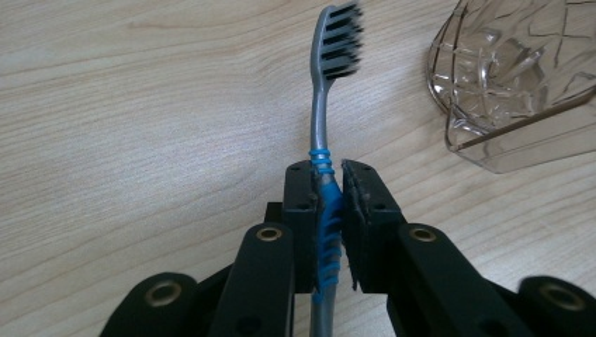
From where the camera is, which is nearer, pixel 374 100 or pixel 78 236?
pixel 78 236

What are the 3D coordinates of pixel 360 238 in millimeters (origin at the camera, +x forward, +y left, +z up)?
(79, -16, -18)

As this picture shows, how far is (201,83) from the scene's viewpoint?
150mm

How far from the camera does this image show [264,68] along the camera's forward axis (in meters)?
0.156

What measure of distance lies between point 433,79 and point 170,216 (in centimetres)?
14.3

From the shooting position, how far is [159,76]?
149 millimetres

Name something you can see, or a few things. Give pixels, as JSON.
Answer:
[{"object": "clear glass mug", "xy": [520, 77]}]

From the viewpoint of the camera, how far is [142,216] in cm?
13.1

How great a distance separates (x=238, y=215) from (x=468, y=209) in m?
0.108

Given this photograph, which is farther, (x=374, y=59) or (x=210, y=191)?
(x=374, y=59)

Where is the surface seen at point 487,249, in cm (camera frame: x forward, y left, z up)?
(14.1, -8.8, -3.7)

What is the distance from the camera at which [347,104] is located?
0.154m

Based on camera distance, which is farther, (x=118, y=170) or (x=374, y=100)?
(x=374, y=100)

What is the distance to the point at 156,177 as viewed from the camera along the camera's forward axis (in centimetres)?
13.6

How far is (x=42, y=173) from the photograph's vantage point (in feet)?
0.434

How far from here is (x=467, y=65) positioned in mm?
129

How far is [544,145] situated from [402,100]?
2.78 inches

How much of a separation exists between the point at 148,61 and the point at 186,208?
7.7cm
